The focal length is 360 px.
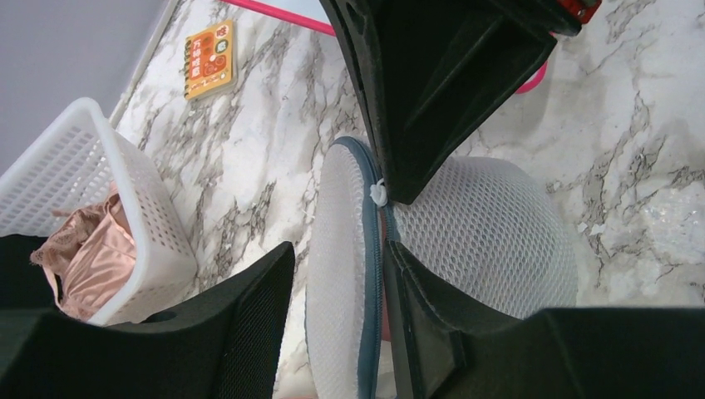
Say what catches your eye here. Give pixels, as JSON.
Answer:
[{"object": "white basket", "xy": [141, 208]}]

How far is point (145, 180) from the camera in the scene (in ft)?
1.352

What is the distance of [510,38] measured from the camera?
0.118 m

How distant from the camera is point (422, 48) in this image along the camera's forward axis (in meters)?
0.117

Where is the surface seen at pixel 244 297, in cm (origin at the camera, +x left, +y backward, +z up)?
(2.7, -8.7, -2.3)

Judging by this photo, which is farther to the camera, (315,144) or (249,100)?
(249,100)

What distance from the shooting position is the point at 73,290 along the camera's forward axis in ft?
1.267

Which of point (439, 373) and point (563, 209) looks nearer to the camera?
point (439, 373)

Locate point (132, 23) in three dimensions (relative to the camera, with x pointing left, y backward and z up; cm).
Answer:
(34.9, -55.8, 28.2)

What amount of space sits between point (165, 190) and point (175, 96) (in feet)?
0.491

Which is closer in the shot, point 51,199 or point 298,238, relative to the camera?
point 298,238

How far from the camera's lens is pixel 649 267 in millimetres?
255

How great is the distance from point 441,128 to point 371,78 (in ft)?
0.122

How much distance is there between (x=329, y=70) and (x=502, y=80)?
1.044 ft

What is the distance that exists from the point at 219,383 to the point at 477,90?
0.395 feet

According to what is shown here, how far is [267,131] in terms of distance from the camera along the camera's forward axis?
42.6 centimetres

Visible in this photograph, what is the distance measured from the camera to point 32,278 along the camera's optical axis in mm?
449

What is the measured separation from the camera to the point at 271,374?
4.43 inches
